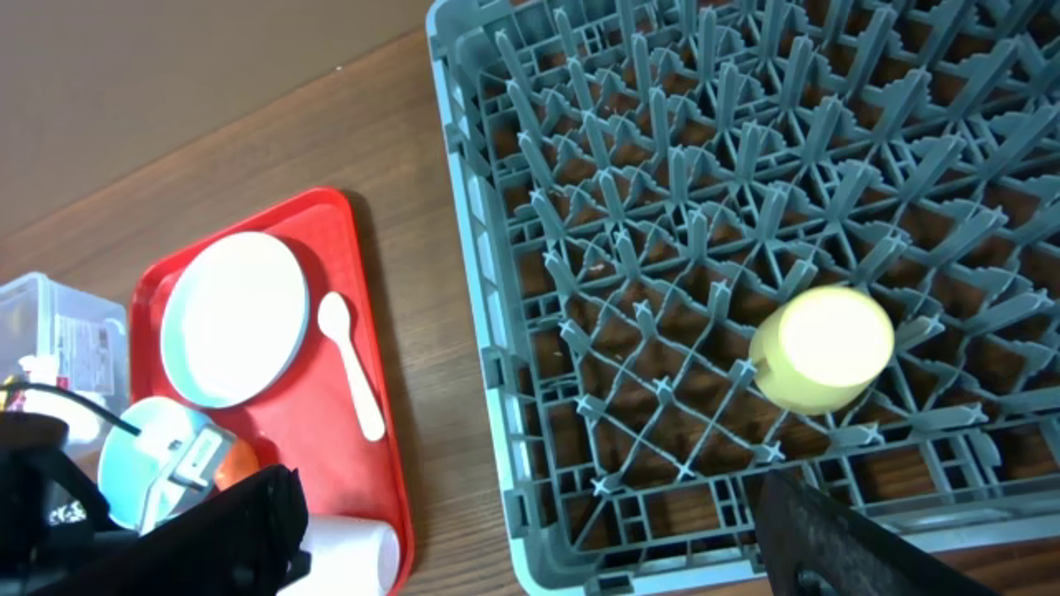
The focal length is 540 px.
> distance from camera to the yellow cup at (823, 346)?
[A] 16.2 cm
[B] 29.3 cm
[B]
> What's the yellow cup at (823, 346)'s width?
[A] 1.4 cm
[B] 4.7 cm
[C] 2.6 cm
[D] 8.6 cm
[D]
